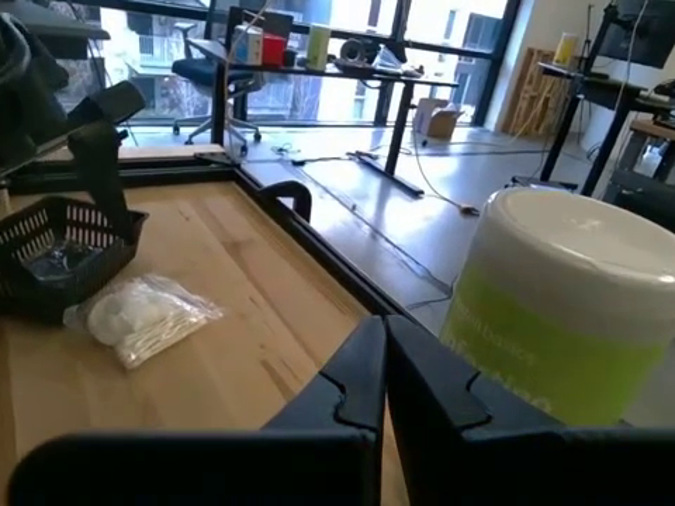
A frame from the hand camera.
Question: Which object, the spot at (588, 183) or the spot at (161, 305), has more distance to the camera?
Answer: The spot at (588, 183)

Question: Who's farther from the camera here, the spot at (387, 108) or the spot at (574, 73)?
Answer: The spot at (387, 108)

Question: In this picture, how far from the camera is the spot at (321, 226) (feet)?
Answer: 8.4 ft

